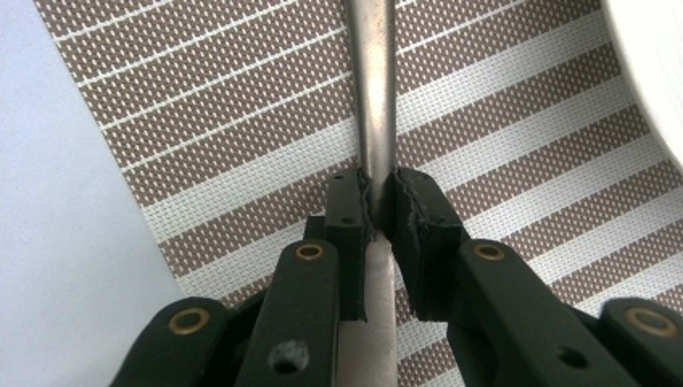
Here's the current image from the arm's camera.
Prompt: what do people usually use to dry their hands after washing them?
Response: A towel

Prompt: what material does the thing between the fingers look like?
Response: Shiny metal, maybe stainless steel

Prompt: How far is the striped placemat at (202, 121) from where the picture was taken? Round it.
Response: 10 cm

Prompt: Is the surface at (545, 121) nearer to the camera than the surface at (414, 218), or the other way round?
Response: The surface at (414, 218)

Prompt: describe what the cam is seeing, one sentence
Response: A black two-finger gripper is closed around a shiny metal handle over a brown and white striped woven mat, with the edge of a round white object at the right.

Prompt: How far away from the viewer does the surface at (189, 268) sit? Round it.
Response: 11 cm

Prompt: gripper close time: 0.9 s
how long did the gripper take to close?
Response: The gripper took 0.9 s to close.

Prompt: Give me the range from the camera to the point at (376, 97). Round it.
Response: 9 cm

